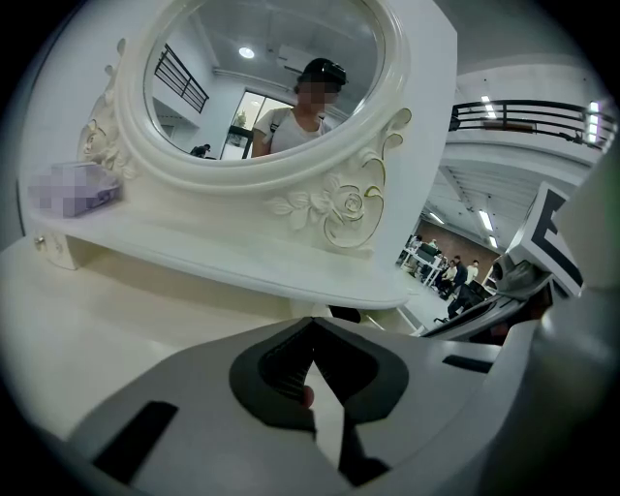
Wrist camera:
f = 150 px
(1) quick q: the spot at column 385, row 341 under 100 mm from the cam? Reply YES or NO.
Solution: YES
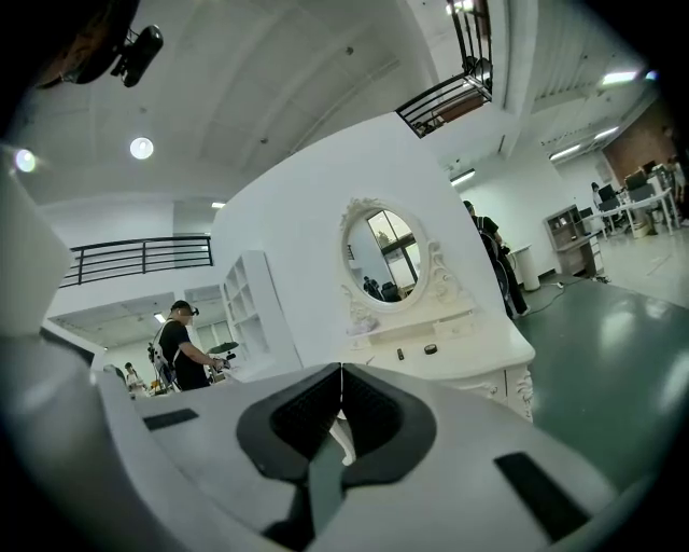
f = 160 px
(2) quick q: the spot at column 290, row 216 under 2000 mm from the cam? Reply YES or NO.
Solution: YES
